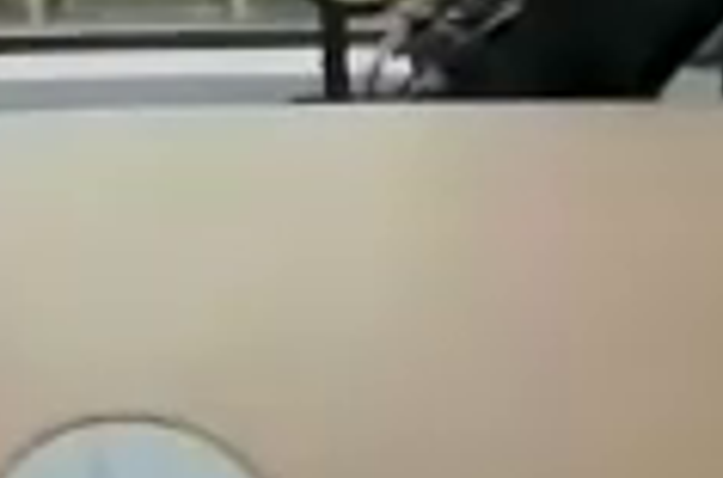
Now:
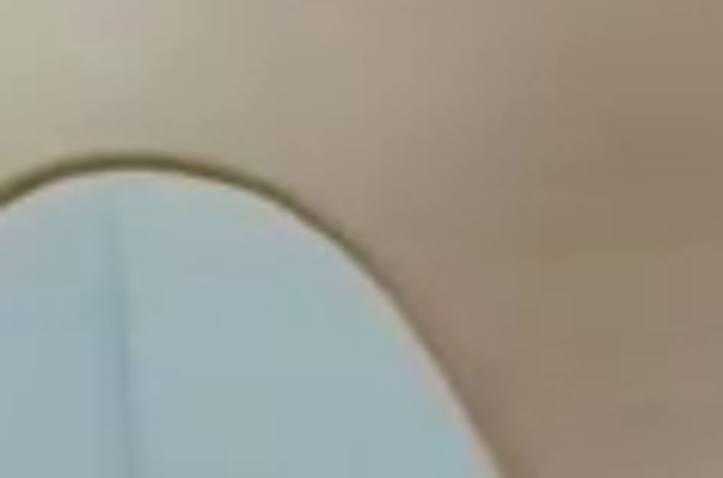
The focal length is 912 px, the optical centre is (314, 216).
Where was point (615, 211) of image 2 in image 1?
out of view
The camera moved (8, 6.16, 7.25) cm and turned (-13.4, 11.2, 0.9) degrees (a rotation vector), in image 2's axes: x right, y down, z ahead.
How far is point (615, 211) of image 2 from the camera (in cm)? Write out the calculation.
Match in image 1: out of view, so can't triangulate
Depth by eye ≈ 22.5 cm
